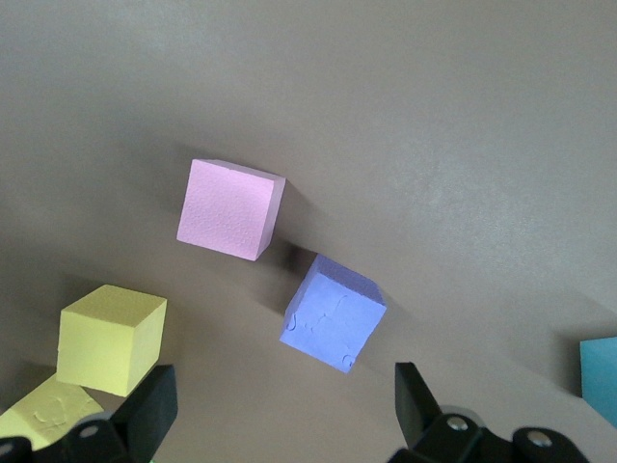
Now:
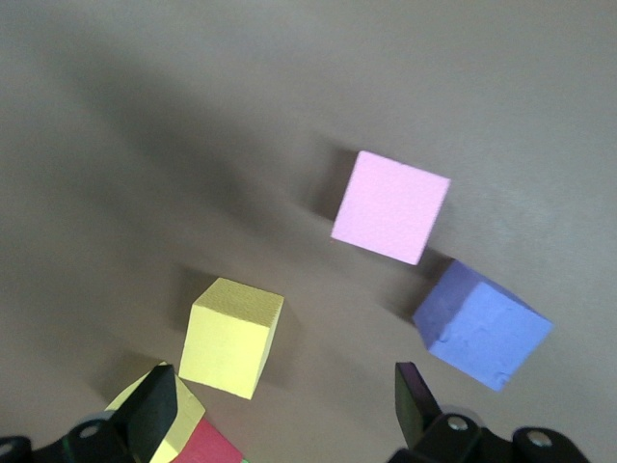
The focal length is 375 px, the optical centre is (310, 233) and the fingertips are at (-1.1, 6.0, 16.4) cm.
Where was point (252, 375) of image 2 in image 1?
[124, 375]
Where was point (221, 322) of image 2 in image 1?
[90, 326]
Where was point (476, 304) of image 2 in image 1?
[316, 294]
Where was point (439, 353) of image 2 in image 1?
[289, 341]
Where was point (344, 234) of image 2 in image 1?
[189, 237]
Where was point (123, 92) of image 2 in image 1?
out of view
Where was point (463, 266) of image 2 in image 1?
[318, 259]
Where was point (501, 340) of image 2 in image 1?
[343, 325]
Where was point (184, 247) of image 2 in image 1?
[68, 257]
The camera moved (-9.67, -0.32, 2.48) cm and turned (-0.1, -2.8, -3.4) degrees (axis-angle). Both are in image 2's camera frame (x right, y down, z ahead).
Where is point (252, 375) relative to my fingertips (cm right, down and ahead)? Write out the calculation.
Match in image 1: (124, 375)
Lens distortion: small
With the camera's turn undone = (124, 375) rotated by (0.1, 2.8, 3.4) degrees = (139, 361)
Shift in x = 139 - 252 = -113 px
Pixels from centre = 139 - 310 = -171 px
Depth = (focal length × move right - pixels from centre × move ahead) / shift = (375 × (-9.67) - (-171) × 2.48) / (-113) = (-3626.25 - (-424.08)) / (-113) = -3202.17 / (-113) = 28.3 cm
Right of the camera ≈ -4.5 cm
Down from the camera ≈ 10.9 cm
Offset = (right, down, depth) - fingertips = (-4.5, 10.9, 28.3) - (-1.1, 6.0, 16.4) = (-3.4, 4.9, 11.9) cm
If I closed now, would that point be between the fingertips? no
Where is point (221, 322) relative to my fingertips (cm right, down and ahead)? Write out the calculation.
Match in image 1: (90, 326)
Lens distortion: small
With the camera's turn undone = (90, 326) rotated by (0.1, 2.8, 3.4) degrees = (109, 310)
Shift in x = 109 - 221 = -112 px
Pixels from centre = 109 - 310 = -201 px
Depth = (focal length × move right - pixels from centre × move ahead) / shift = (375 × (-9.67) - (-201) × 2.48) / (-112) = (-3626.25 - (-498.48)) / (-112) = -3127.77 / (-112) = 27.9 cm
Right of the camera = (x - centre x) × depth / focal length = (221 - 310) × 27.9 / 375 = -6.6 cm
Down from the camera = (y - centre y) × depth / focal length = (322 - 233) × 27.9 / 375 = 6.6 cm
Offset = (right, down, depth) - fingertips = (-6.6, 6.6, 27.9) - (-1.1, 6.0, 16.4) = (-5.5, 0.6, 11.5) cm
If I closed now, would that point be between the fingertips? no
